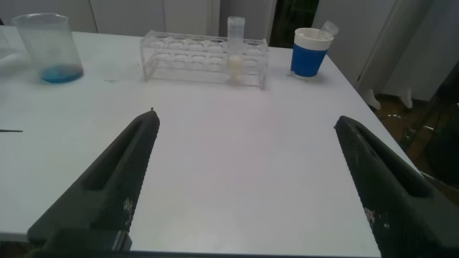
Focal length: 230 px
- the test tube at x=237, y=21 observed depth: 40 cm
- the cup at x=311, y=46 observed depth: 45 cm
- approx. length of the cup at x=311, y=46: 10 cm
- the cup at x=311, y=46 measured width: 6 cm
